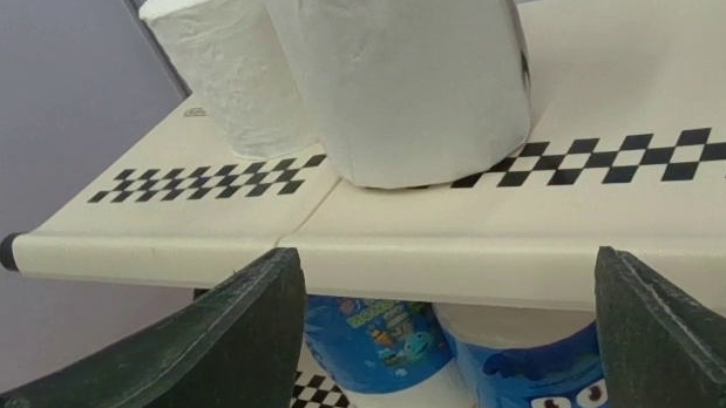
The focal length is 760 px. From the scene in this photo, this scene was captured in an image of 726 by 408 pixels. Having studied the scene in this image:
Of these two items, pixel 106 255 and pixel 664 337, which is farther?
pixel 106 255

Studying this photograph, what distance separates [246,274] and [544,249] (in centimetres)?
16.4

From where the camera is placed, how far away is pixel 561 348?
1.239ft

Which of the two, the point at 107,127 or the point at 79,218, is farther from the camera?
the point at 107,127

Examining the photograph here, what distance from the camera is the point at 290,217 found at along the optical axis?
37.7 cm

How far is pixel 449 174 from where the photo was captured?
0.340 metres

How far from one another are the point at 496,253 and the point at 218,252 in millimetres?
154

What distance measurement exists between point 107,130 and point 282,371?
0.846 m

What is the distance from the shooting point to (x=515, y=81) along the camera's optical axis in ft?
1.090

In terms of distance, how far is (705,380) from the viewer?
0.079 metres

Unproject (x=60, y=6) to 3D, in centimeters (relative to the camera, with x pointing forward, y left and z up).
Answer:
(87.7, 33.4, 22.2)

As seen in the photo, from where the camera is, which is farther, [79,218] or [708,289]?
[79,218]

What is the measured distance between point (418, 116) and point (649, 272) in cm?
20.9

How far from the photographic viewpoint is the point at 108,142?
927 millimetres

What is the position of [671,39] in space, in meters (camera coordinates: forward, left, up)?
(0.364, -0.156, 0.083)

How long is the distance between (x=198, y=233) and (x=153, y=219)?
55 millimetres

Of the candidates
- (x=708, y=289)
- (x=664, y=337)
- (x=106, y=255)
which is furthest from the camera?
(x=106, y=255)

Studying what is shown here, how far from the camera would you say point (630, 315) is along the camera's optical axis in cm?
11.2

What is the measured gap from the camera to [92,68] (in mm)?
908

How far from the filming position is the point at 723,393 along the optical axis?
0.074 meters

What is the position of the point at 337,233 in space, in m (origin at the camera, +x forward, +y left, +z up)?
(0.343, 0.010, -0.013)

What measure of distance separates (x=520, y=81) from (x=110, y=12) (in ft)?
2.334

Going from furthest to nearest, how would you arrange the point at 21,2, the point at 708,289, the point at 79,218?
the point at 21,2 > the point at 79,218 > the point at 708,289
